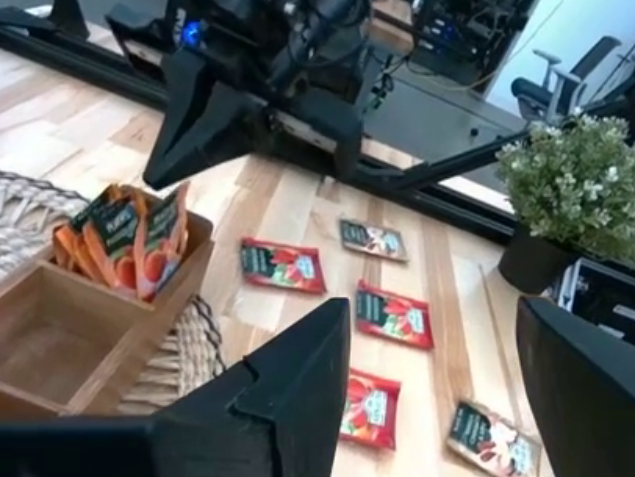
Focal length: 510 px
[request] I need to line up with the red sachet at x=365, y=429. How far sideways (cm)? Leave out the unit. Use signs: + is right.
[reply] -2.9
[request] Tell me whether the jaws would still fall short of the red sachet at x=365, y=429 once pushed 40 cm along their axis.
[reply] No
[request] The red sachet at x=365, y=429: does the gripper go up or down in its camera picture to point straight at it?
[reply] down
